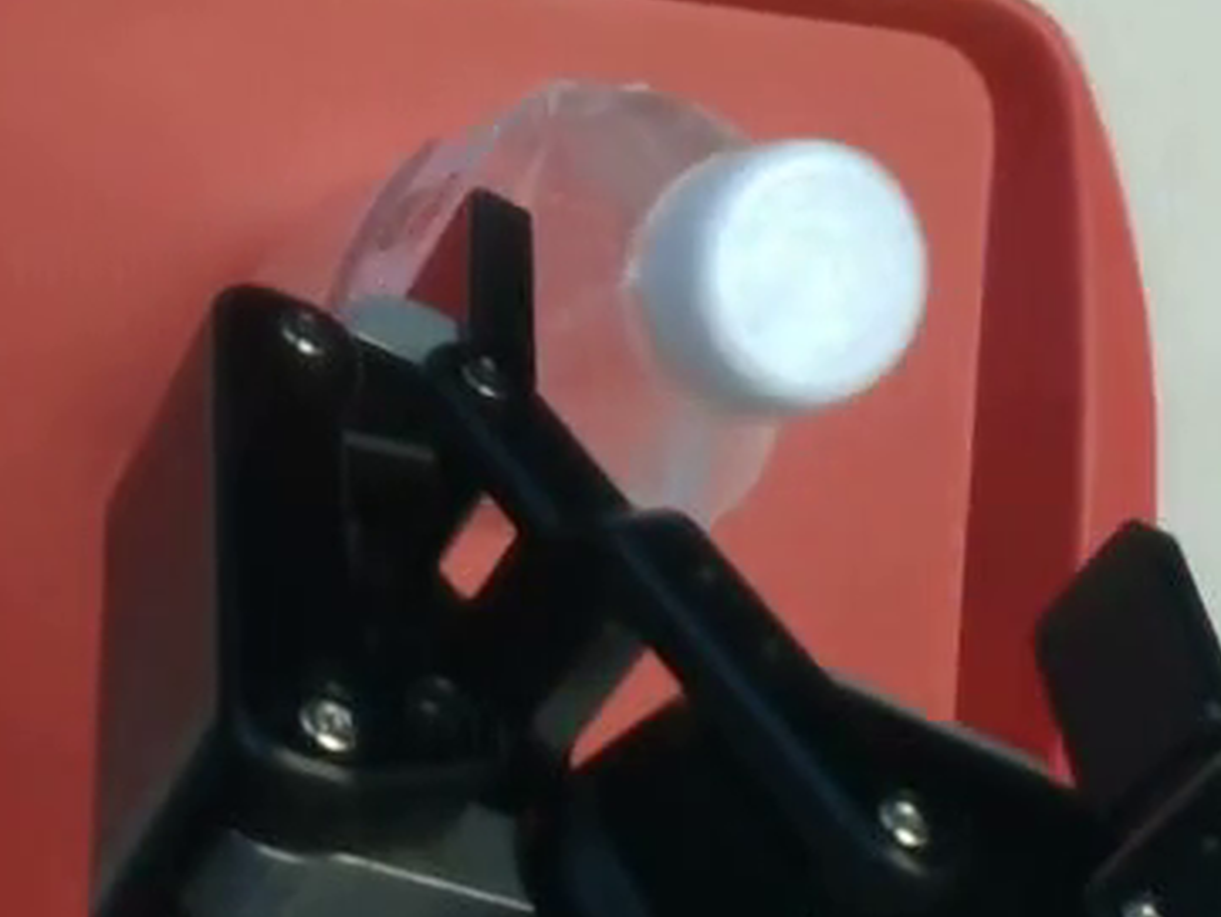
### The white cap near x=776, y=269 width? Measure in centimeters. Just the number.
3.5

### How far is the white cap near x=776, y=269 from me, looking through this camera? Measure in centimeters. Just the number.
24.2

